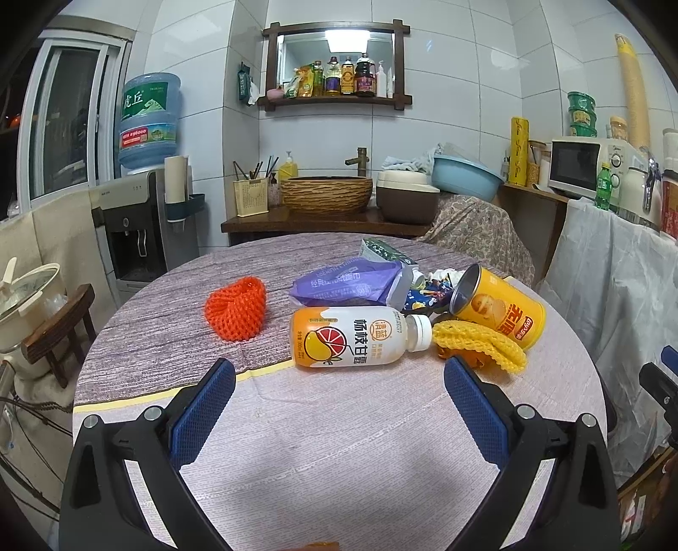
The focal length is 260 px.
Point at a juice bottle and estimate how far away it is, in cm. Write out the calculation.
Position in the image: (326, 335)
Endpoints: (360, 306), (361, 365)
Size in the image = sqrt((361 - 360)**2 + (365 - 306)**2) = 59 px
Actual size ~ 5.6 cm
Depth = focal length * actual size / size in the image = 260 * 5.6 / 59 = 24.7 cm
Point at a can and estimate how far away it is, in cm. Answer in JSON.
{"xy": [483, 299], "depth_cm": 24.5}
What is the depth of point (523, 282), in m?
0.943
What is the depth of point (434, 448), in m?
0.173
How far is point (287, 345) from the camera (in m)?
0.293
